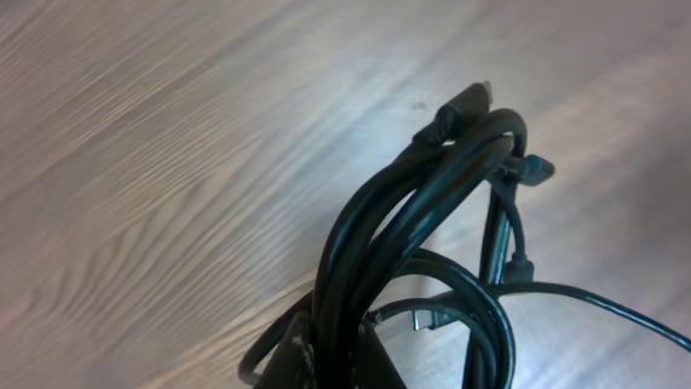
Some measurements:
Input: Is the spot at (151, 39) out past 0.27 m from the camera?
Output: yes
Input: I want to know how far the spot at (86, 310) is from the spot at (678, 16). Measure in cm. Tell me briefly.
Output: The 3D distance between the spot at (86, 310) and the spot at (678, 16) comes to 56.9 cm.
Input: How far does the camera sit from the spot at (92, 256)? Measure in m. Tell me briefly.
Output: In this image, the depth of the spot at (92, 256) is roughly 0.348 m.
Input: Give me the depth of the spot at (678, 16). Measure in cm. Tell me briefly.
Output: The distance between the lens and the spot at (678, 16) is 33.0 cm.
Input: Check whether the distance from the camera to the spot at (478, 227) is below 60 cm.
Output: yes
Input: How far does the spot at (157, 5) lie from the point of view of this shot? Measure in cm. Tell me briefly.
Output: The distance from the camera to the spot at (157, 5) is 35.9 cm.
